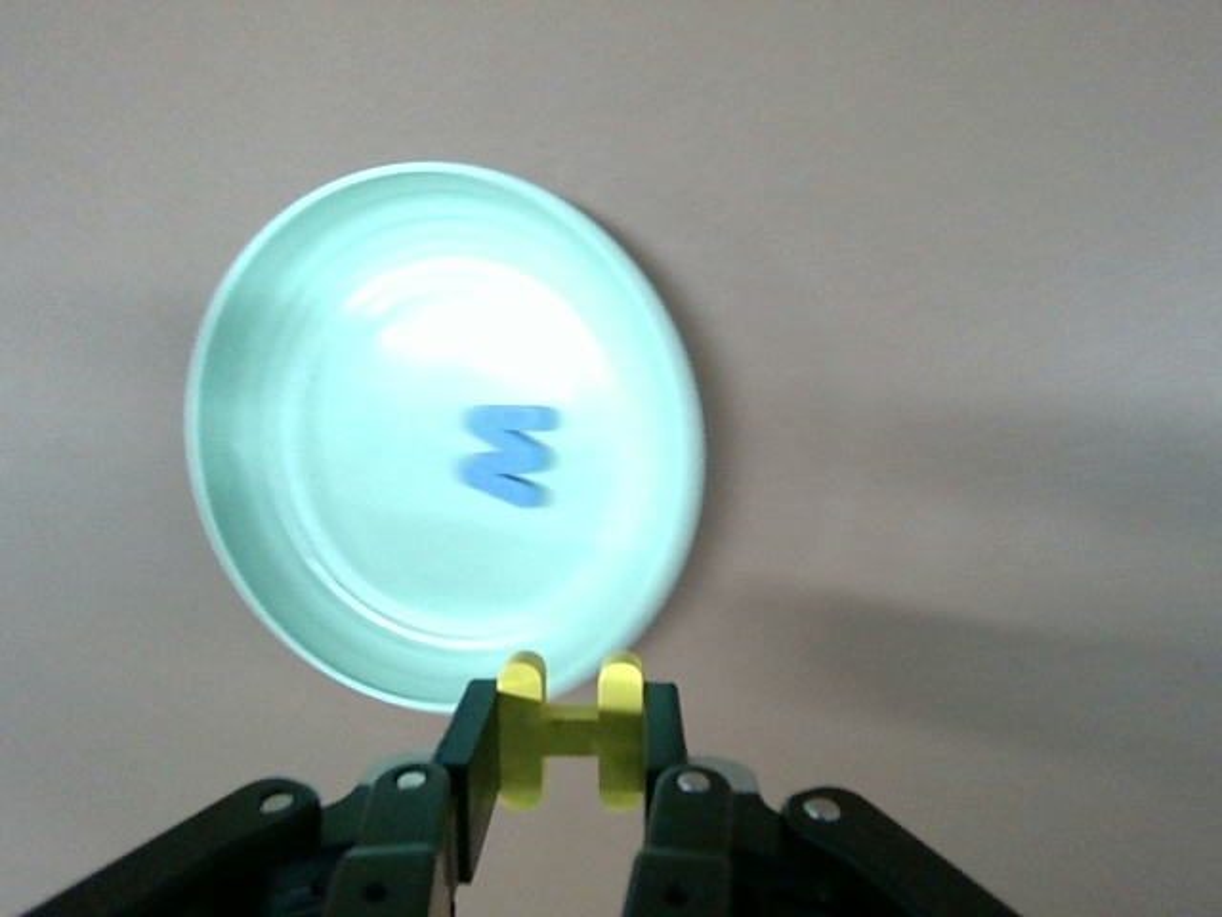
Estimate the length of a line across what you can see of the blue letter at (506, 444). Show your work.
Actual span ≈ 3.6 cm
Edge pixels: (501, 499), (510, 406)
Span in pixels = √((510 - 501)² + (499 - 406)²) = 93 px
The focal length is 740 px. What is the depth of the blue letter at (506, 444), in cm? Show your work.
Depth = focal length × actual span / span in pixels = 740 × 3.6 / 93 = 28.6 cm
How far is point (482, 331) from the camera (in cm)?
27.8
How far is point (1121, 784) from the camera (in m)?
0.254
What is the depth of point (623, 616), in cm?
26.0
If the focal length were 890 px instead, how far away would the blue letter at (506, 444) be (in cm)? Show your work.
Depth = focal length × actual span / span in pixels = 890 × 3.6 / 93 = 34.5 cm
